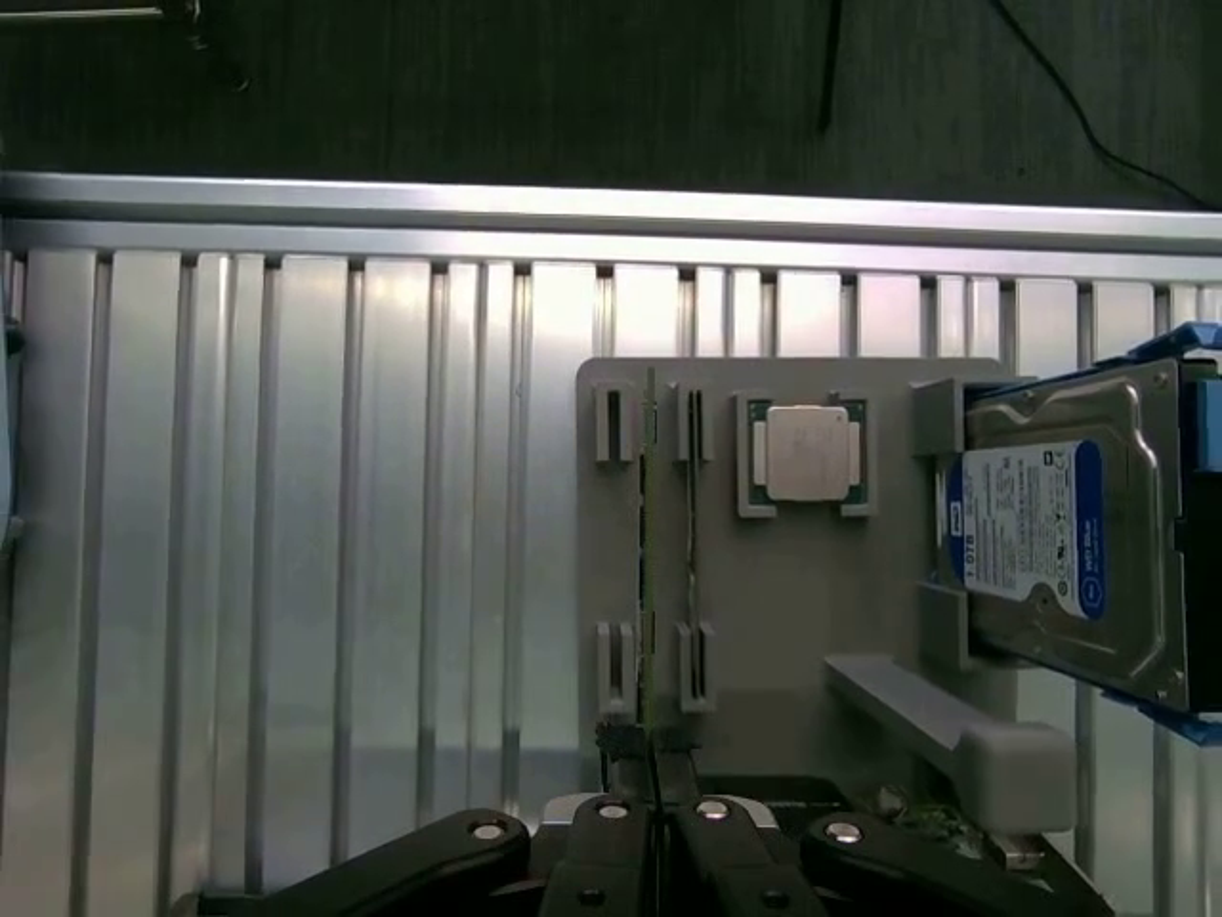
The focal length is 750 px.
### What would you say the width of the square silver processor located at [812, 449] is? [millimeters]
It's about 39 mm across.

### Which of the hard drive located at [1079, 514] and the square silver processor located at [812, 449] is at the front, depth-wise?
The hard drive, it seems.

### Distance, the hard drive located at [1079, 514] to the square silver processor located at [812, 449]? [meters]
roughly 0.114 m

